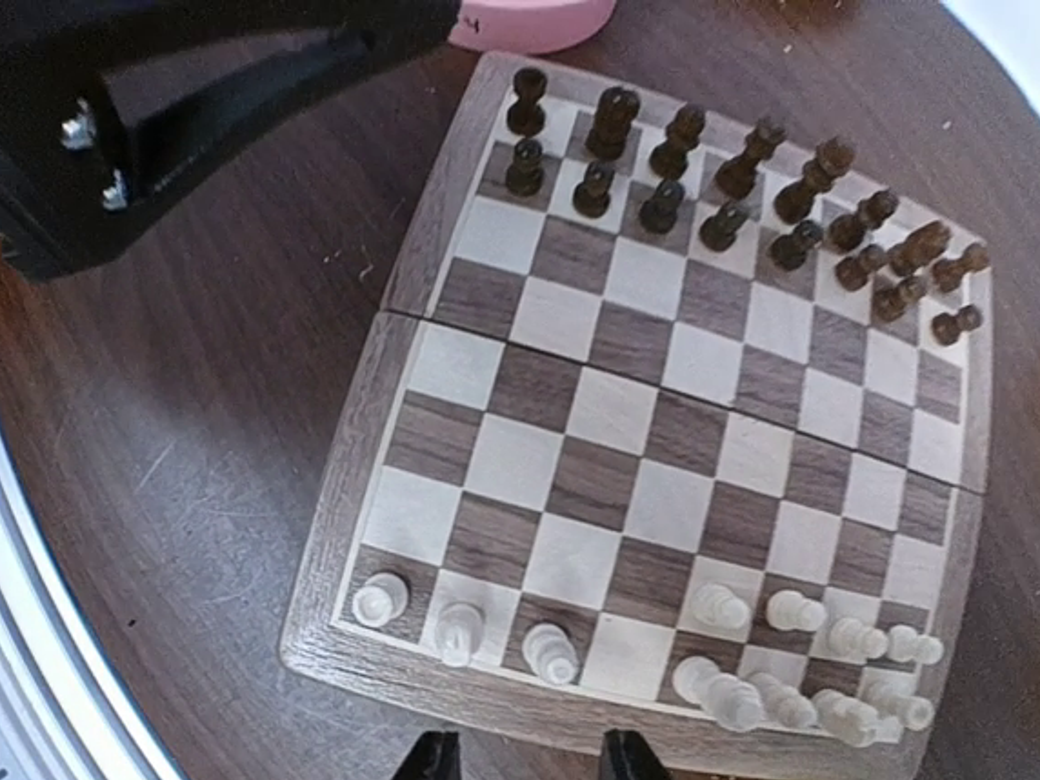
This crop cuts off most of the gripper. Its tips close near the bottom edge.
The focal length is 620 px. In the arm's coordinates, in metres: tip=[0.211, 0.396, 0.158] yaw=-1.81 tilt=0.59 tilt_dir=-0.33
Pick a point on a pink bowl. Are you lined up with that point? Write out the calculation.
Pink bowl: at (508, 26)
Where the gripper would land: (508, 642)
Gap right in the picture ≈ 0.003 m
Gap up in the picture ≈ 0.280 m
Picture right, in the arm's axes = (cos(yaw), sin(yaw)) = (cos(-1.81), sin(-1.81)) = (-0.237, -0.972)
Picture up, in the arm's axes = (-sin(yaw), cos(yaw)) = (0.972, -0.237)
Move = gap right × picture right + gap up × picture up = 0.003 × (-0.237, -0.972) + 0.280 × (0.972, -0.237) = (0.271, -0.069) m
Target = tip + move = (0.211, 0.396) + (0.271, -0.069) = (0.482, 0.327) m
Distance to move = √(0.271² + (-0.069)²) = 0.280 m
Lined up (within 0.02 m)? 0.280 ≥ 0.02, so no
